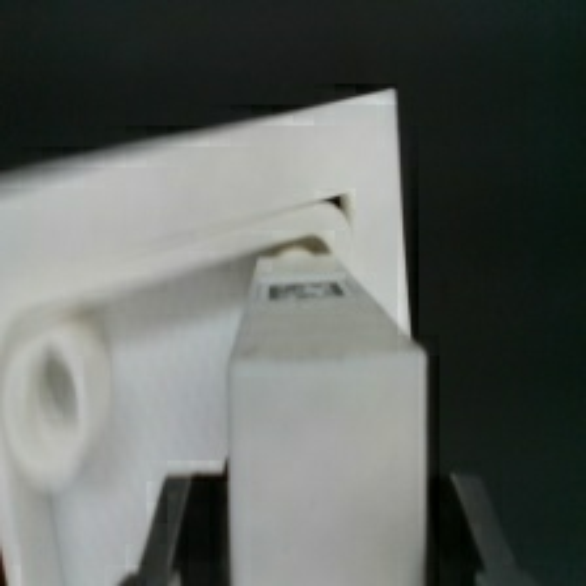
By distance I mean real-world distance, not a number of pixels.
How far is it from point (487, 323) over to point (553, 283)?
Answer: 34 mm
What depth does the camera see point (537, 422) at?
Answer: 207 mm
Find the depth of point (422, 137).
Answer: 194 mm
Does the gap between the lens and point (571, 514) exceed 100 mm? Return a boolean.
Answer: true
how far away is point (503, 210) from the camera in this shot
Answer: 199 mm
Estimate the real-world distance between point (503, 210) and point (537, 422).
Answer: 63 mm
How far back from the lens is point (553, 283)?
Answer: 203 mm
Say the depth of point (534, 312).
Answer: 203 mm
